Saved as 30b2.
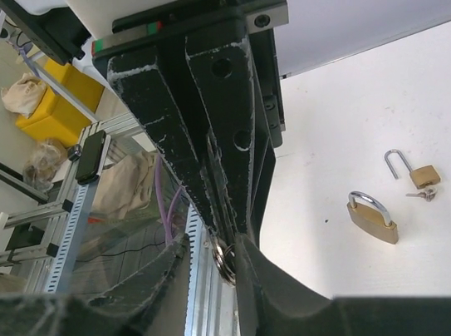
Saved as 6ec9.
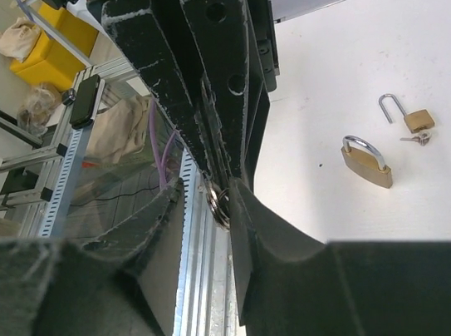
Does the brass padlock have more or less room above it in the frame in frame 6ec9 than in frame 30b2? less
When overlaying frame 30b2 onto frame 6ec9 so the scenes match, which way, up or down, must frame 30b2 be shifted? up
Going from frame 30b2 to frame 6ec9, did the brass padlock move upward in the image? yes
